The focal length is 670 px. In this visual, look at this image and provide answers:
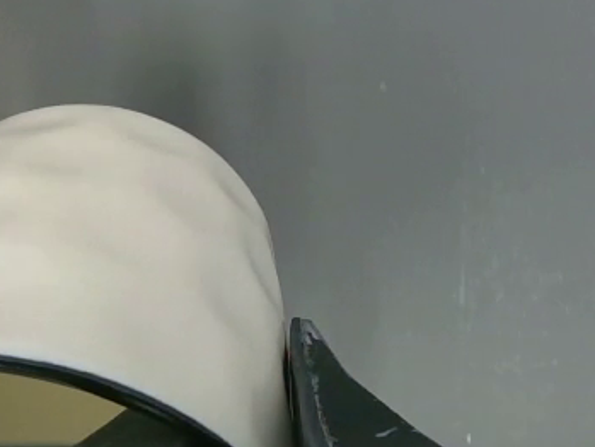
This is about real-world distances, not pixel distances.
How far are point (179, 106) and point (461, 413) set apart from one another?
5.14 inches

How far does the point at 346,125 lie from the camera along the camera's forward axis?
0.653ft

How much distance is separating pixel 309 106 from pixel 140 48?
0.05m

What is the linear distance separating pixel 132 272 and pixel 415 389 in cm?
14.2

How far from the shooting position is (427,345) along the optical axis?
0.689 feet

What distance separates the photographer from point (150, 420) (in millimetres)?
86

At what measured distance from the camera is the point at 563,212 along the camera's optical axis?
0.659 feet

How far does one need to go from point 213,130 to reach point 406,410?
0.352ft

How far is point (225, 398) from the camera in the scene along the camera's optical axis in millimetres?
88

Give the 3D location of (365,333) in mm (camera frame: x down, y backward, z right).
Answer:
(35, -210, 21)

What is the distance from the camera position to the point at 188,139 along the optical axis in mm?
133

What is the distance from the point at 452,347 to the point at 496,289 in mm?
23

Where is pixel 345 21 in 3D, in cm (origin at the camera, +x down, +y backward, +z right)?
(-5.8, -19.4, 1.3)

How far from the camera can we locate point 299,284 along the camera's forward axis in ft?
0.68

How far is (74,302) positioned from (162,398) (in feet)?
0.06

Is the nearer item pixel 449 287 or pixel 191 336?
pixel 191 336

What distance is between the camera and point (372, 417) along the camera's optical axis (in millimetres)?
90

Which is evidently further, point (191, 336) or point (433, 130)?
point (433, 130)

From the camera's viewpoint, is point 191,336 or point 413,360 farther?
point 413,360

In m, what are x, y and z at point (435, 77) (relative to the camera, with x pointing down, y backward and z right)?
(-0.042, -0.196, 0.039)

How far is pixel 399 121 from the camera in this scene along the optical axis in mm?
198
